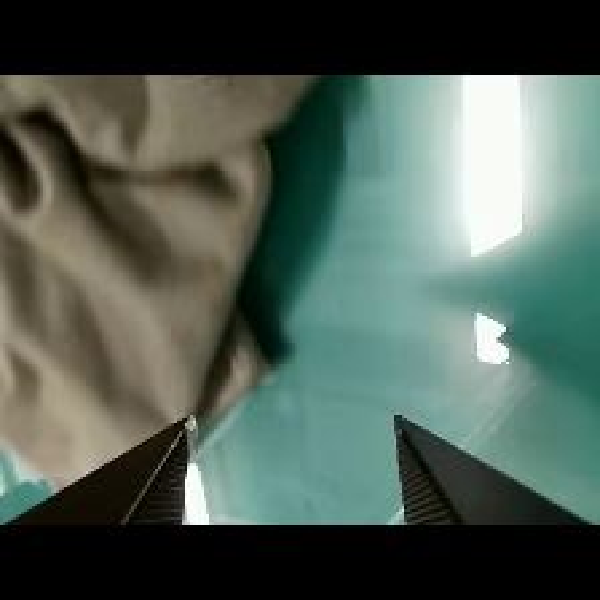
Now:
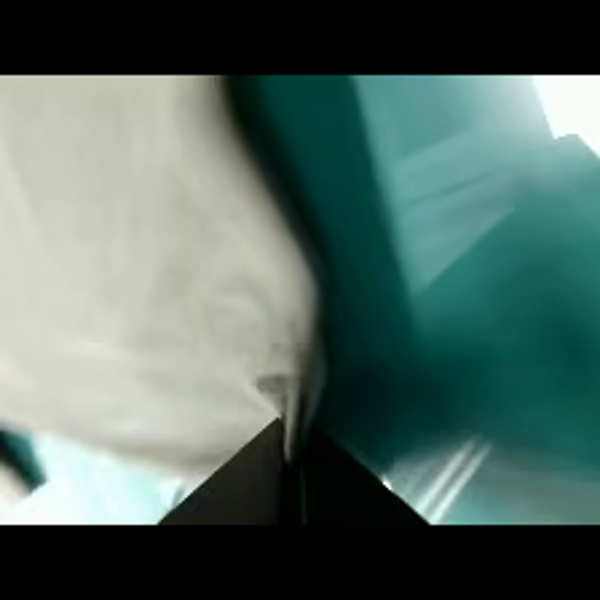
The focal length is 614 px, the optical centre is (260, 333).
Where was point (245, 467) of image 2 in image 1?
on the gripper
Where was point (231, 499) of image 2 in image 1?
on the gripper
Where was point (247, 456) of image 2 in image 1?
on the gripper
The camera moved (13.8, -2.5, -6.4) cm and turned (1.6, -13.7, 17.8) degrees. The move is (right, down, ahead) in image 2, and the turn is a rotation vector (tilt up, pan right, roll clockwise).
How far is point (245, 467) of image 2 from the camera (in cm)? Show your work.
Match in image 1: it moves with the camera, so can't triangulate
Estimated depth ≈ 15.5 cm
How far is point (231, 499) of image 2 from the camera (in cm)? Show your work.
Match in image 1: it moves with the camera, so can't triangulate
Estimated depth ≈ 13.7 cm
